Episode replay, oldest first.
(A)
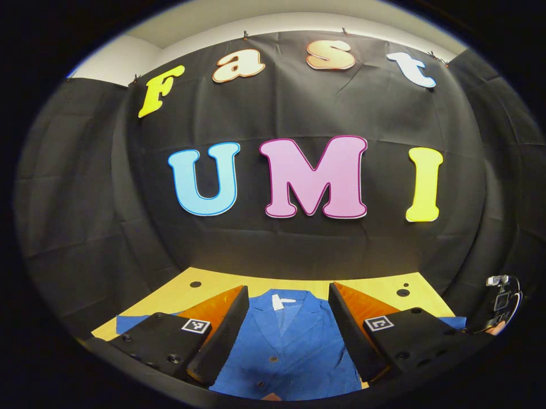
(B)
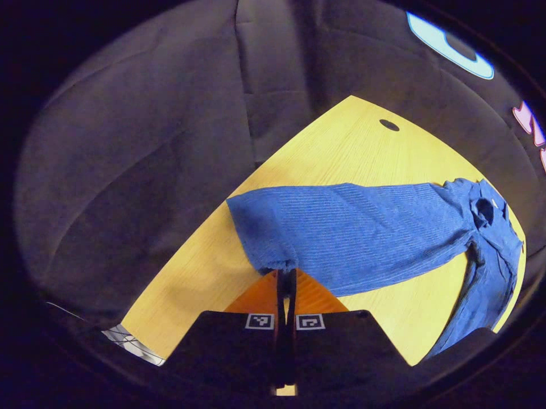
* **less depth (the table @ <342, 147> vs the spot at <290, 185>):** The spot at <290, 185>
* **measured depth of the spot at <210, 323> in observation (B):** 6.4 cm
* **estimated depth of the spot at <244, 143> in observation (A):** 60.9 cm
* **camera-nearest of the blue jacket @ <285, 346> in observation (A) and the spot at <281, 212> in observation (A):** The blue jacket @ <285, 346> in observation (A)
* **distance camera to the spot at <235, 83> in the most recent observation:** 44.5 cm
